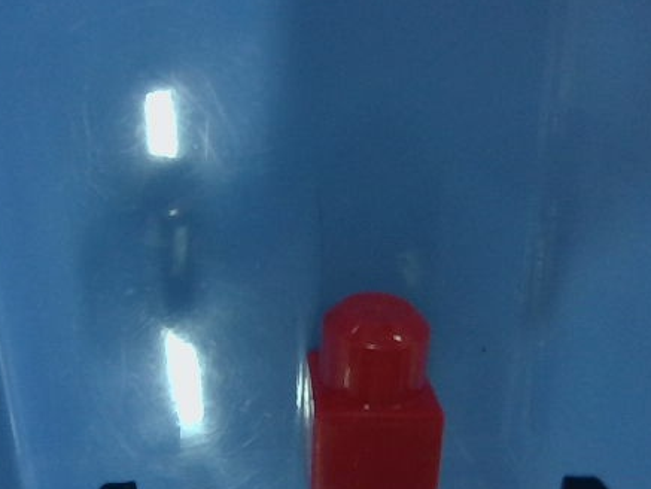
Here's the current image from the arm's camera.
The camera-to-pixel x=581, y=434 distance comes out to 20.6 centimeters.
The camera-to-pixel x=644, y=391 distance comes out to 20.3 centimeters.
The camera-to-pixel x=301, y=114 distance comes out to 16.7 centimeters.
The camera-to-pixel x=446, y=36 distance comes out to 16.5 centimeters.
